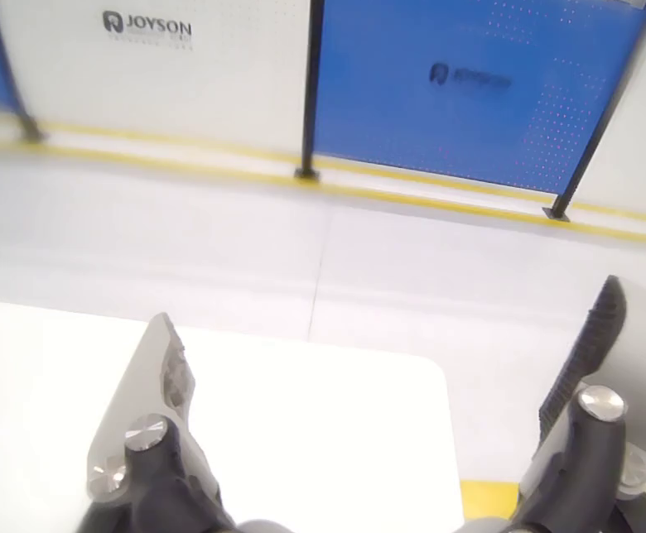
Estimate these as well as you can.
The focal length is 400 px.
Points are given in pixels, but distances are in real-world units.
I'd like to know the distance between point (147, 3) and point (130, 158).
about 0.69 m

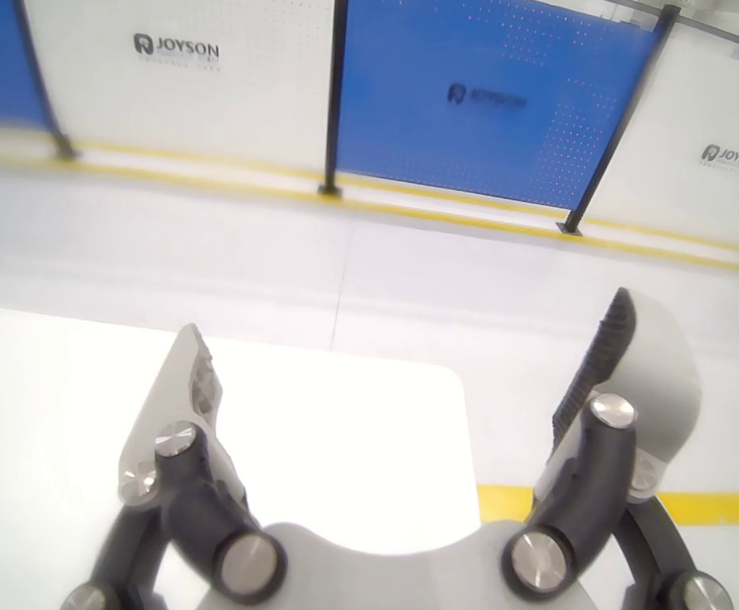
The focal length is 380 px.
I'd like to know the distance between point (199, 7) and point (270, 295).
about 1.33 m

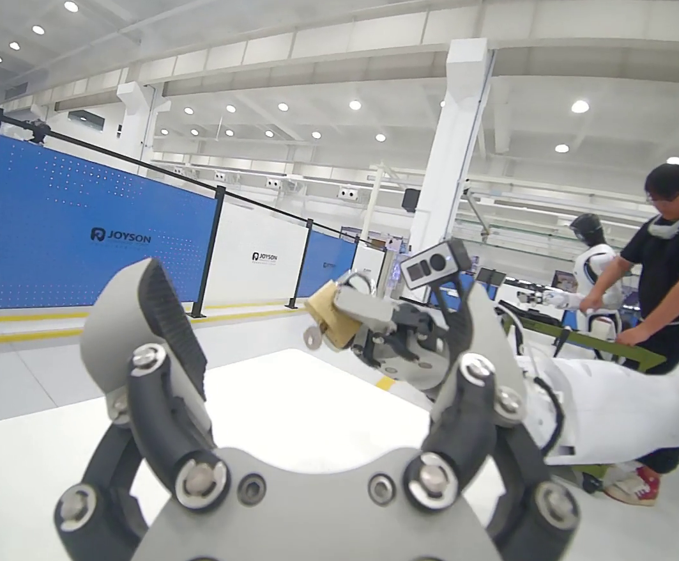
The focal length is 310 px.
I'd like to know the distance between point (195, 256) and point (197, 227).
about 0.25 m

